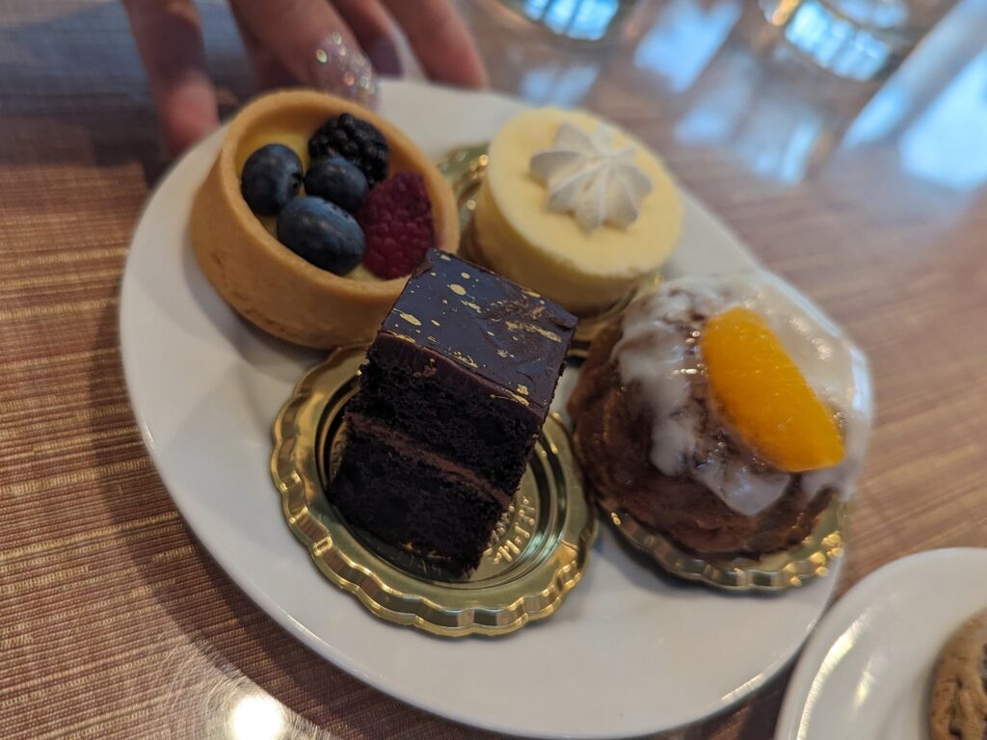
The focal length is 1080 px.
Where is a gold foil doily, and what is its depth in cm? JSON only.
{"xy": [404, 575], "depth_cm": 21.4}
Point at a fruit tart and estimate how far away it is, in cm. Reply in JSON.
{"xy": [318, 216], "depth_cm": 23.3}
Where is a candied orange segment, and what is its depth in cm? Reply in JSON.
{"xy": [767, 395], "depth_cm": 22.0}
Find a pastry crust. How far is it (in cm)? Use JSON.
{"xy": [271, 261], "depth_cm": 23.1}
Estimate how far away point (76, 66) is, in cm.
27.7
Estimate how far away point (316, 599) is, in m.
0.202
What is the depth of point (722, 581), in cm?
23.4
